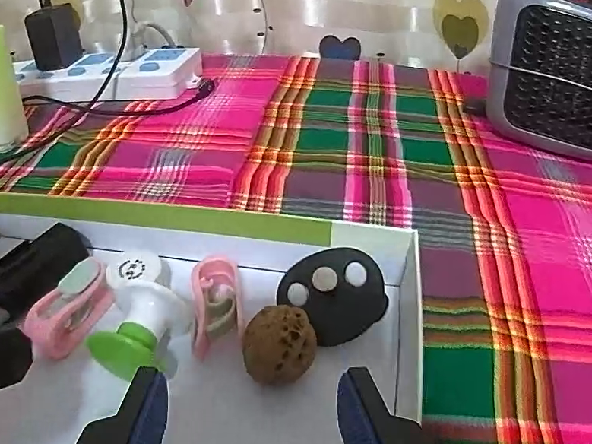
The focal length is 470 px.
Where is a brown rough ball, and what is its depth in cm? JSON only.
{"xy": [279, 340], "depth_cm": 16.6}
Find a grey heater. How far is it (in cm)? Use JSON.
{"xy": [565, 45], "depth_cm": 24.6}
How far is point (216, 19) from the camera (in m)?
0.48
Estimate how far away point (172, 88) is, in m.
0.39
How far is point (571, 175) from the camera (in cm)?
28.2
